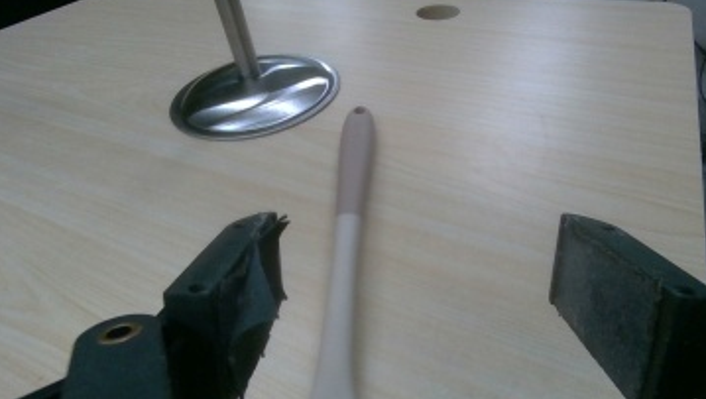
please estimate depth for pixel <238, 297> 7.4 centimeters or so.
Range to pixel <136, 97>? About 40.7 centimeters from the camera.
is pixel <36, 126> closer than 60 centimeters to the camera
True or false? True
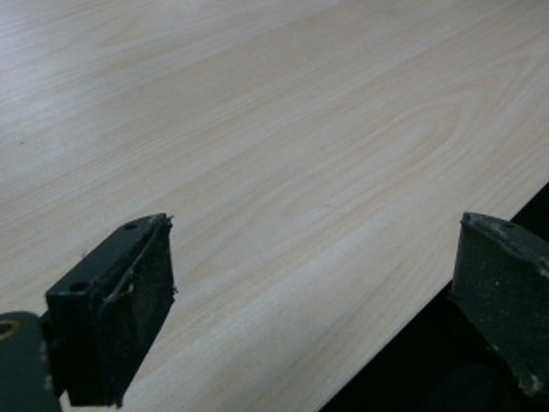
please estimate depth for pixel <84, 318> 6.2 centimeters or so.
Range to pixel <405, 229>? About 16.7 centimeters from the camera.
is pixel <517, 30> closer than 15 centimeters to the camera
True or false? False
